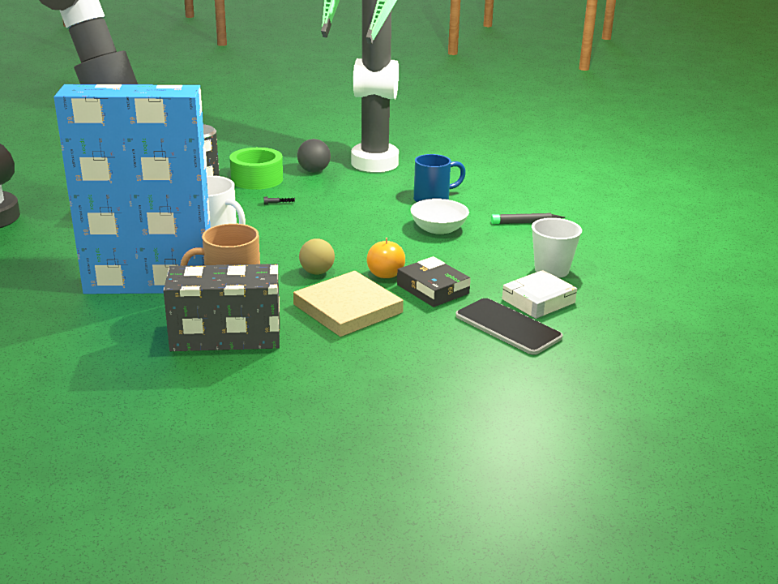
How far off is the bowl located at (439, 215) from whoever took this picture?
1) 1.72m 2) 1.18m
1)

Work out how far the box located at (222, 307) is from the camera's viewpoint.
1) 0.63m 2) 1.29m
2)

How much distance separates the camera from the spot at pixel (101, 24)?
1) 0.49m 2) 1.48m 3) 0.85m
2)

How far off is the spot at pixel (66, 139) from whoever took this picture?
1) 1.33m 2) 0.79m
1)

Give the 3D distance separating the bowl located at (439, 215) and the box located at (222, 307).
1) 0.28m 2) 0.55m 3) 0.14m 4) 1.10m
2)

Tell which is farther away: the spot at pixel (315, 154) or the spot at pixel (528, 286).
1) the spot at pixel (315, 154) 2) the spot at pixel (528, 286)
1)

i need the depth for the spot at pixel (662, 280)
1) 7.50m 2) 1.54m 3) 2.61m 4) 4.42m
2)

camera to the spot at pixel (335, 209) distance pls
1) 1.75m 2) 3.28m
1)

